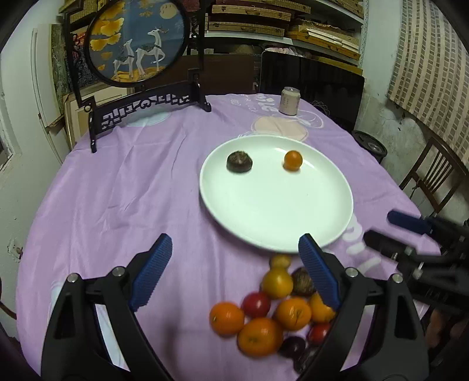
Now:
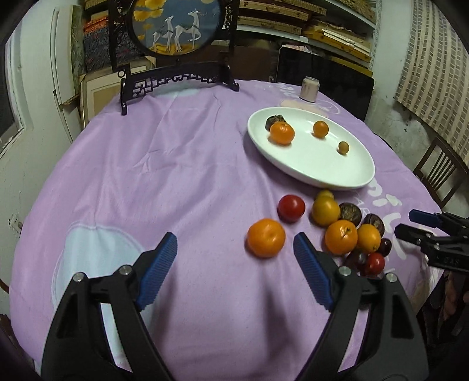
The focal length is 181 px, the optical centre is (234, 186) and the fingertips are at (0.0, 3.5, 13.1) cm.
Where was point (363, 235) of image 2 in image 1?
[317, 309]
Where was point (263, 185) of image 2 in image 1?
[212, 249]
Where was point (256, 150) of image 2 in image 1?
[206, 208]
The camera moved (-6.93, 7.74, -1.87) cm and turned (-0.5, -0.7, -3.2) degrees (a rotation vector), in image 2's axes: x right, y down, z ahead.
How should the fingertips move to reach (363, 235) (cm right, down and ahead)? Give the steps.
In image 1: (317, 309)
Lens distortion: too large to triangulate
Depth by eye ≈ 16.5 cm
Right of the camera ≈ 15.0 cm
Down from the camera ≈ 5.7 cm
Offset = (right, down, depth) - fingertips = (15.0, 5.7, 16.5) - (0.0, 3.5, 13.1) = (15.0, 2.2, 3.4) cm
Between the fingers? no
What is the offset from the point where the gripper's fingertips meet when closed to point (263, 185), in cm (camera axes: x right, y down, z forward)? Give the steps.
In image 1: (212, 249)
Lens distortion: small
Corrected for the turn = (212, 249) rotated by (0.5, 0.7, 3.2) degrees = (211, 246)
Shift in y = 246 - 185 = 61 px
Pixels from centre = 246 - 186 = 60 px
Depth = (focal length · move down - pixels from centre · move ahead) / shift = (181 · 7.74 - 60 · (-1.87)) / 61 = (1400.94 - (-112.2)) / 61 = 1513.14 / 61 = 24.8 cm
Right of the camera = (x - centre x) · depth / focal length = (263 - 234) · 24.8 / 181 = 4.0 cm
Down from the camera = (y - centre y) · depth / focal length = (185 - 186) · 24.8 / 181 = -0.1 cm
Offset = (right, down, depth) - fingertips = (4.0, -0.1, 24.8) - (0.0, 3.5, 13.1) = (4.0, -3.6, 11.7) cm
Between the fingers? no
